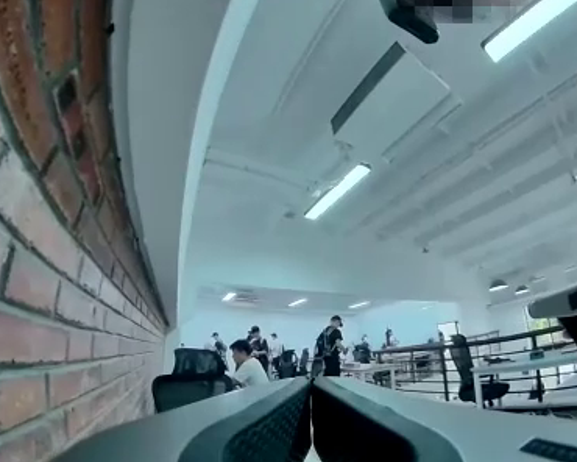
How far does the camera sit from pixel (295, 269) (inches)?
142.8 in.

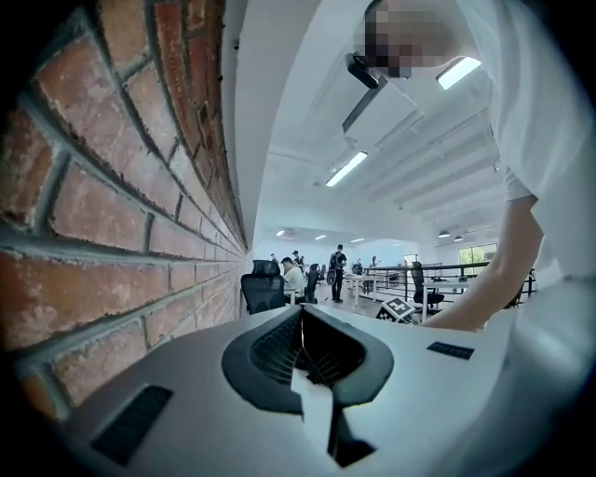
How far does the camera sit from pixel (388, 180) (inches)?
122.4 in.

